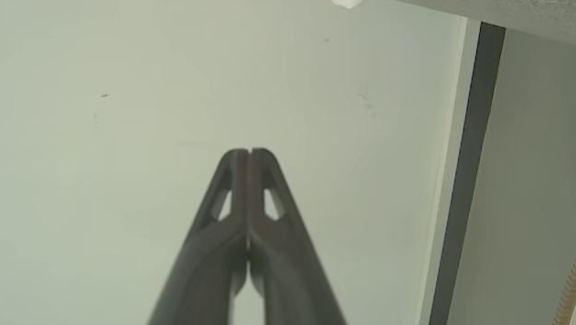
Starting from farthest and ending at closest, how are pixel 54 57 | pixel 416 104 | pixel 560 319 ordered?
1. pixel 416 104
2. pixel 54 57
3. pixel 560 319

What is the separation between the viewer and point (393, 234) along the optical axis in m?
0.80

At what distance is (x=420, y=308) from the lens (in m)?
0.88

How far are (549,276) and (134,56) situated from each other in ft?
2.11

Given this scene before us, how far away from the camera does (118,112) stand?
62.2 centimetres

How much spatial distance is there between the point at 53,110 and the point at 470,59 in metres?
0.60

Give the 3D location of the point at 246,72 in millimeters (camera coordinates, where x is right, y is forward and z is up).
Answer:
(-59, 628, 127)

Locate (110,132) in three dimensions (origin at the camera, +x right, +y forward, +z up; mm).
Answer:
(-255, 632, 44)

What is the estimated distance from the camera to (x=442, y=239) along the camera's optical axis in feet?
2.64

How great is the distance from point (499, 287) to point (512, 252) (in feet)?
0.24

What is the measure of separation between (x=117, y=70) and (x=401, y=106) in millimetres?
417

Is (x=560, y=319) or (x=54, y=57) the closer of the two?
(x=560, y=319)

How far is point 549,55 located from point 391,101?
212 millimetres

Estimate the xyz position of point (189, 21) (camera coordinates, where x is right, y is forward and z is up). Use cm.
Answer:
(-13.0, 58.4, 18.8)

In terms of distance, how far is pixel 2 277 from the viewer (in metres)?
0.70

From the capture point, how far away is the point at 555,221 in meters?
0.61

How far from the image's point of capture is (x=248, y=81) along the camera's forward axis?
0.63m

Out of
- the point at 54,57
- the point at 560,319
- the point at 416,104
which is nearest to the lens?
the point at 560,319

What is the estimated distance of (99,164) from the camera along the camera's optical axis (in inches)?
25.55

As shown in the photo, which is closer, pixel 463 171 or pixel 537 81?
pixel 537 81

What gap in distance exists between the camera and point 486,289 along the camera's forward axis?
2.532ft

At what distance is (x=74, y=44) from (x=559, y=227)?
0.69 metres

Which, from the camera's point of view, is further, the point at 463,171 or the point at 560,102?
the point at 463,171
